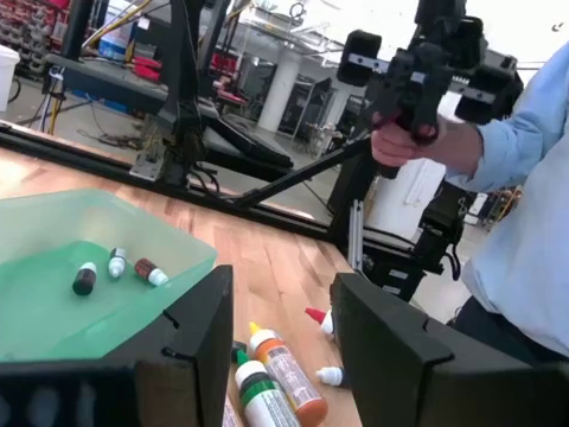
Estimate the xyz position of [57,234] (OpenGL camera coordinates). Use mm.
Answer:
(-249, -23, -399)

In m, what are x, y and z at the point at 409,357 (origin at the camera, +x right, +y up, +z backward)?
(0.021, -0.025, -0.068)

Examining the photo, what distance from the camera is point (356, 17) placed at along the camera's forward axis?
4315mm

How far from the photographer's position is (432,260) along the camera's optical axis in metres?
0.784

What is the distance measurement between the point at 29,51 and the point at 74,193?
3743 millimetres

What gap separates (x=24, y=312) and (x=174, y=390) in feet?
1.117

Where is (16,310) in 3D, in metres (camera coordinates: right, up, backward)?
(-0.229, -0.083, -0.306)

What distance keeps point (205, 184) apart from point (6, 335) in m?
0.464

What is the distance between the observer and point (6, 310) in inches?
11.89

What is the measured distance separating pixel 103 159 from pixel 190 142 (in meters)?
0.167

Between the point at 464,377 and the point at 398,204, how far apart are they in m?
3.079

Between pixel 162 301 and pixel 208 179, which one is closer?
pixel 162 301

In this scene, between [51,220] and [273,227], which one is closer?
[51,220]

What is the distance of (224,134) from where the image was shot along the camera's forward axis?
0.825m

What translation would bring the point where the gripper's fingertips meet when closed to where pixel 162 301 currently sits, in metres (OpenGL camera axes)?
(-0.108, -0.057, -0.218)

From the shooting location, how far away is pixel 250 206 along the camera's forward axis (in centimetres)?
72.0

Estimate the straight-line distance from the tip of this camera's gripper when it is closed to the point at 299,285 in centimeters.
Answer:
43.0

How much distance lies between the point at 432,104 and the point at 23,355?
1.395ft

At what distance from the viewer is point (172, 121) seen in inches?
25.26

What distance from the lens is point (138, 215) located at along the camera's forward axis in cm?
44.0

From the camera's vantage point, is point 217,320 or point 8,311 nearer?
point 217,320

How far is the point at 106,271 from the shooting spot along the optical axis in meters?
0.403

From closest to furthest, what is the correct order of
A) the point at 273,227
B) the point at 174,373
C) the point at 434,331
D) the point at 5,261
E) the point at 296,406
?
the point at 174,373, the point at 434,331, the point at 296,406, the point at 5,261, the point at 273,227

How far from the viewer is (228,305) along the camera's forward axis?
0.085m

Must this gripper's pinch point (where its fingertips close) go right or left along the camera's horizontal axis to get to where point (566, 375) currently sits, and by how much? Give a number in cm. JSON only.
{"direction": "right", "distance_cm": 2.8}

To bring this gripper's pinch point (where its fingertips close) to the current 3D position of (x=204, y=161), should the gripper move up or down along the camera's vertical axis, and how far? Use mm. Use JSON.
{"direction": "up", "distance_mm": 123}

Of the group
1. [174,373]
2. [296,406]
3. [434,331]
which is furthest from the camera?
[296,406]
